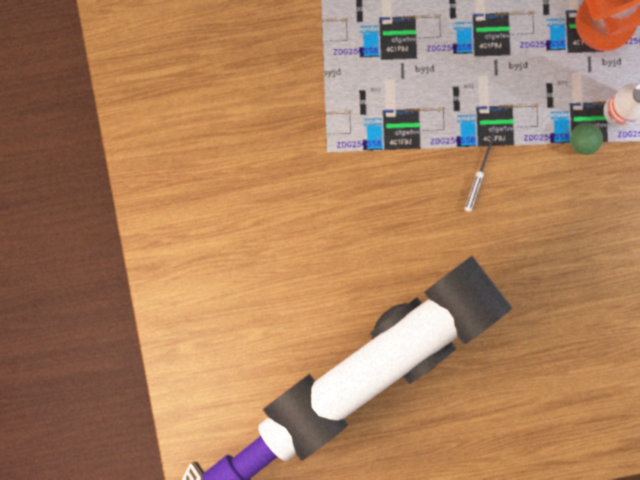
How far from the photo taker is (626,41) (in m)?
3.13

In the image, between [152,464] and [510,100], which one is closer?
[510,100]

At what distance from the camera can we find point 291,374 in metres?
3.14

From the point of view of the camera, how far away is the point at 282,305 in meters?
3.14

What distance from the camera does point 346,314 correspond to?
3.14 meters

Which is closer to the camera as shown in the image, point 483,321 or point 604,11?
point 604,11

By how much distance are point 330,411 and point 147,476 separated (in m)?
1.08

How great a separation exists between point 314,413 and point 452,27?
74.9cm

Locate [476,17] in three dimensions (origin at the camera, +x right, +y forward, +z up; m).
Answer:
(0.278, 3.167, 0.395)

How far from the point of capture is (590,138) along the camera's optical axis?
3096 millimetres

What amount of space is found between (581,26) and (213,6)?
0.65m

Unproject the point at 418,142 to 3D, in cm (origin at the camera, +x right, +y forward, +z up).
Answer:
(17.4, 315.6, 17.2)

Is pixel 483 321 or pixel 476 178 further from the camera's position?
pixel 476 178

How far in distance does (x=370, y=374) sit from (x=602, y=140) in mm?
612

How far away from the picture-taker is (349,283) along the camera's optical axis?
3.14 m

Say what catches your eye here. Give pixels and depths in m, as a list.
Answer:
- screwdriver (477,181): 3.138 m

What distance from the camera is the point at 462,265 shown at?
2.84 meters

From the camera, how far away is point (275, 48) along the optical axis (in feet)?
10.39
